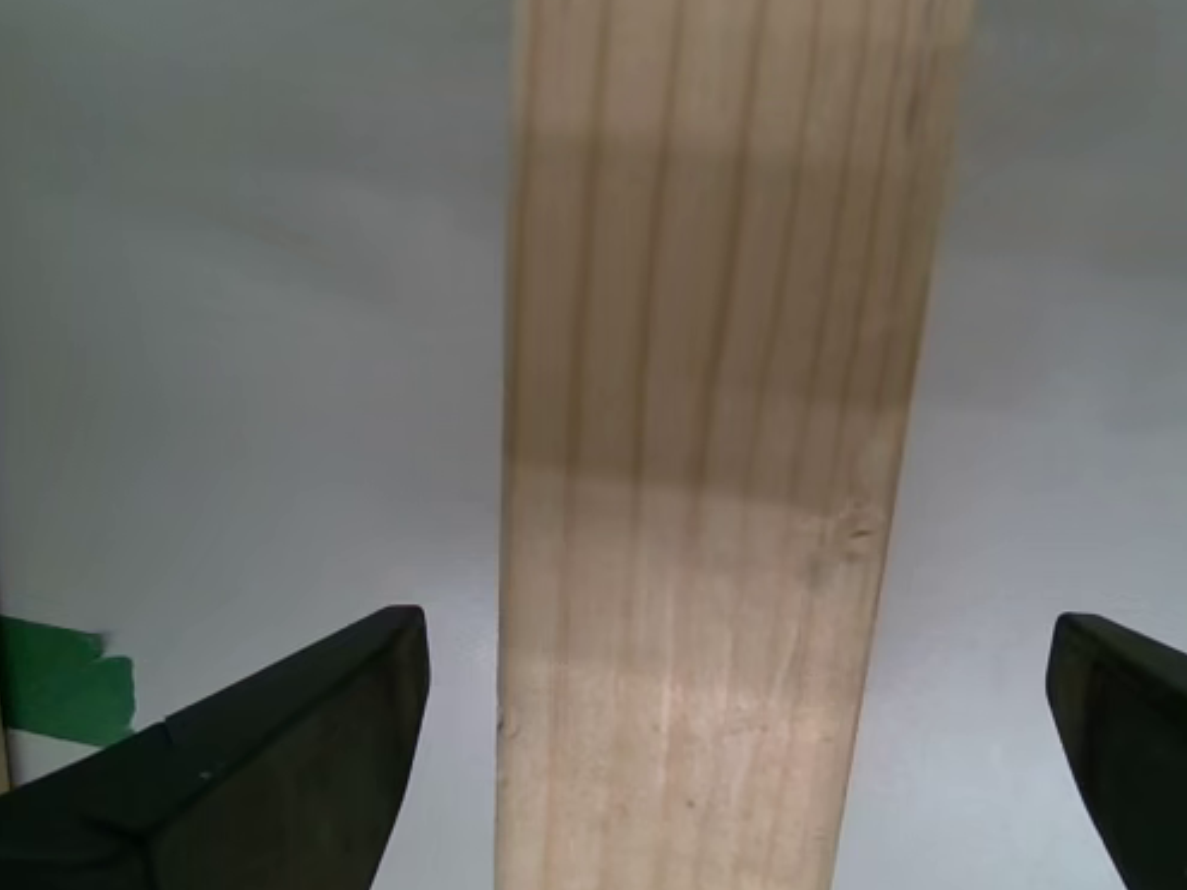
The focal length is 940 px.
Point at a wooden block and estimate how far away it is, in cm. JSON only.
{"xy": [734, 80], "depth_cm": 7.6}
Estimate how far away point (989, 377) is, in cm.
14.2
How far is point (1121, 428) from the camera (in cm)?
14.1
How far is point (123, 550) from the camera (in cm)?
17.7
